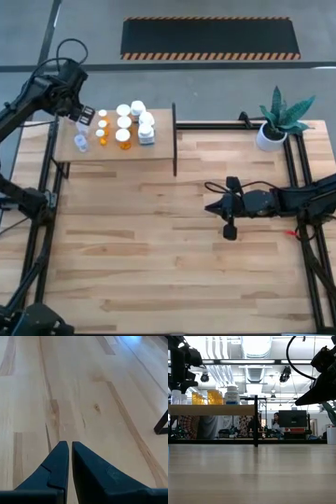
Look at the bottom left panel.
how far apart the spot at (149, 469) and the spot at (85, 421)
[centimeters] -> 10.4 cm.
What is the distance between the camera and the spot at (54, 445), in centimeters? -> 24.3 cm.
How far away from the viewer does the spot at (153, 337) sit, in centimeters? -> 53.9 cm.
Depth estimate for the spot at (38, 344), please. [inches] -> 16.3 in.
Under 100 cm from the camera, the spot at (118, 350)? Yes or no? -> Yes.
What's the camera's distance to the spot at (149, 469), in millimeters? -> 250 mm.
